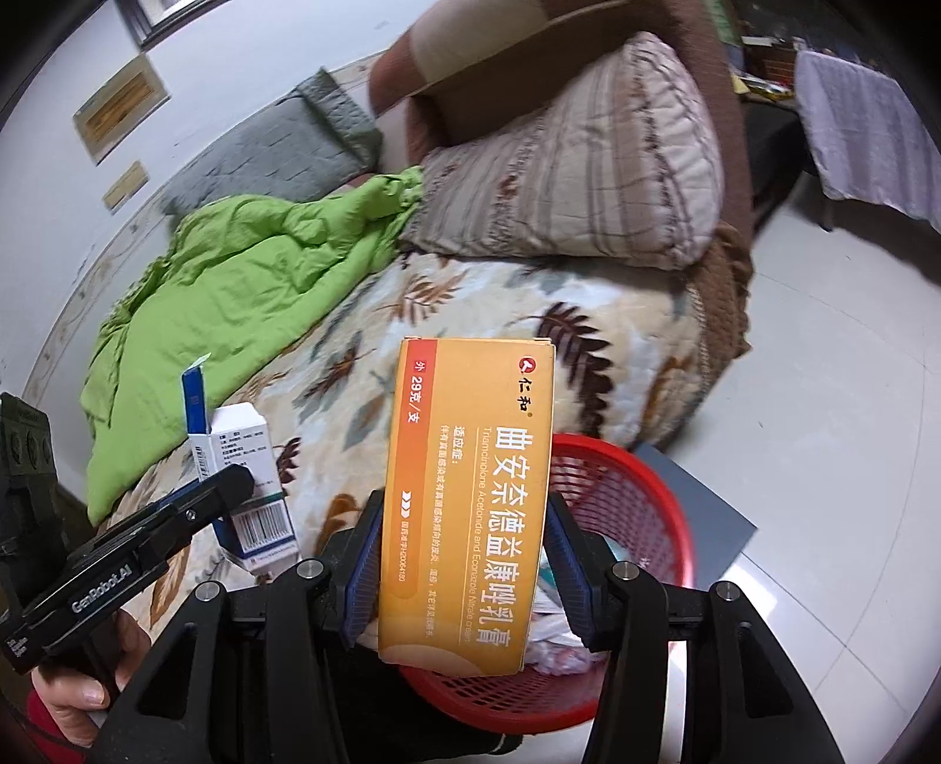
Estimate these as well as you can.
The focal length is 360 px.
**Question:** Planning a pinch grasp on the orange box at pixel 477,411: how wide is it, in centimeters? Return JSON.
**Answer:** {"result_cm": 4.6}

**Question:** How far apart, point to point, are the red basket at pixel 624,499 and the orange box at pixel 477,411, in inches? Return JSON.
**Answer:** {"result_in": 7.8}

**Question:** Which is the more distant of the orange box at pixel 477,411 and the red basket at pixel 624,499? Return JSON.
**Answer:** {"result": "red basket"}

